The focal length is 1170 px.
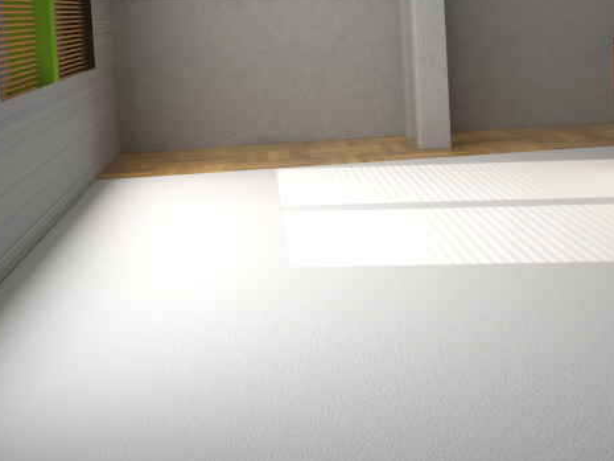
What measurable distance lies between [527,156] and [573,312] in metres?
3.57

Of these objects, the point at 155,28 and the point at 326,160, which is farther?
the point at 155,28

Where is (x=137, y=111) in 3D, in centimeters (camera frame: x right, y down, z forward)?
(-122, -86, 847)

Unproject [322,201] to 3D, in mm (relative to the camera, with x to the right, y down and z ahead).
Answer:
(81, -148, 5889)

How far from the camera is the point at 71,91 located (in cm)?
637

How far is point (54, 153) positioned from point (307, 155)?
7.66 ft

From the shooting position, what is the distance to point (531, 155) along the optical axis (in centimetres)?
709

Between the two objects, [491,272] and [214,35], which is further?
[214,35]

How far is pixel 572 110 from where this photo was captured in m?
8.62

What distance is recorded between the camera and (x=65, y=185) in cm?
604

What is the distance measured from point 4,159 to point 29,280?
1.62 feet

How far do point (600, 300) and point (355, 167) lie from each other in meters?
3.46

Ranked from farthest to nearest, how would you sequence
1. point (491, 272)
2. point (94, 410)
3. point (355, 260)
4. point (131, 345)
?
point (355, 260), point (491, 272), point (131, 345), point (94, 410)

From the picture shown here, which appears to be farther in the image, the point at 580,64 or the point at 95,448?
the point at 580,64

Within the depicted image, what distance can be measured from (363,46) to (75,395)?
224 inches

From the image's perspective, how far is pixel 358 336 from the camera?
3497mm

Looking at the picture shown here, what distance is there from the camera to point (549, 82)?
8.58 metres

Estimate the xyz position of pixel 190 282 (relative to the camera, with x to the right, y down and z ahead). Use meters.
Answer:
(-0.42, 0.18, 4.33)

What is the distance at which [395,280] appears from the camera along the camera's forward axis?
414cm

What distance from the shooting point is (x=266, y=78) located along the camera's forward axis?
27.8 ft

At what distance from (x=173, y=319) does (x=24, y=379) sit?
0.64 metres

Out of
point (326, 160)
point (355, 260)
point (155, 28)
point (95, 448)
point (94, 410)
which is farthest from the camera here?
point (155, 28)

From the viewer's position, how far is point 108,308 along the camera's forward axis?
403 cm
